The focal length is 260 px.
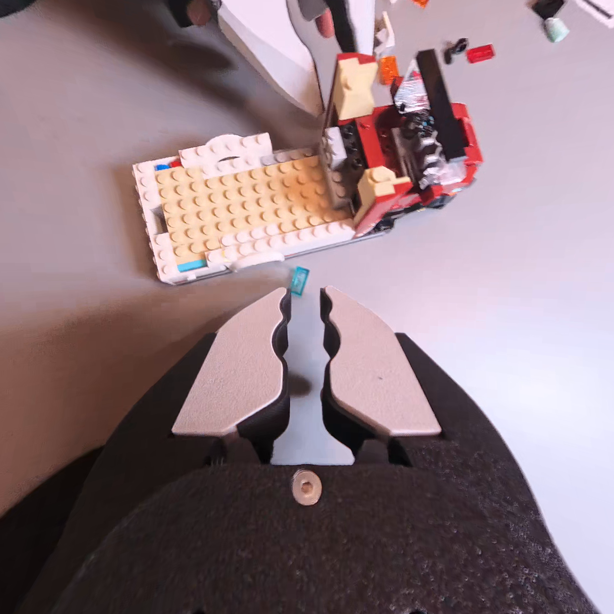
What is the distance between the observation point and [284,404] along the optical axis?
7.4 centimetres

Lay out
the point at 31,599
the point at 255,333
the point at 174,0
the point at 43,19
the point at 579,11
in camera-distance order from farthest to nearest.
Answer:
the point at 579,11 > the point at 43,19 > the point at 174,0 > the point at 255,333 > the point at 31,599

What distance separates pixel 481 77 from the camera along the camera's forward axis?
17.6cm

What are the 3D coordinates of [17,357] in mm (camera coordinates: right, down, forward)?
(-162, 28, 144)

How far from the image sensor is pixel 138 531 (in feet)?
0.144

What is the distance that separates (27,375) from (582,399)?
0.337 meters

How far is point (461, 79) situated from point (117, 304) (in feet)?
0.870

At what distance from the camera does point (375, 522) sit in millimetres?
45

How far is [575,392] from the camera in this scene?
16.8 cm

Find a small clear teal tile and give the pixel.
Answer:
[300, 279]

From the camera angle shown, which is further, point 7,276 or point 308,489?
point 7,276

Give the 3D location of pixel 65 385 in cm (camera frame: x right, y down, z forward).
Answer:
(-13.6, 4.4, 14.6)

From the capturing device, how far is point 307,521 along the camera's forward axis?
0.045 metres

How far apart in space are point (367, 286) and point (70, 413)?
7.35 inches

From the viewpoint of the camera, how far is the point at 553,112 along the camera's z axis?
0.178 m

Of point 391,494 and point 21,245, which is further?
point 21,245

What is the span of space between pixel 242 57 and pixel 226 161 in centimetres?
8.4

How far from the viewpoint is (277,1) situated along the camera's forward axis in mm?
105
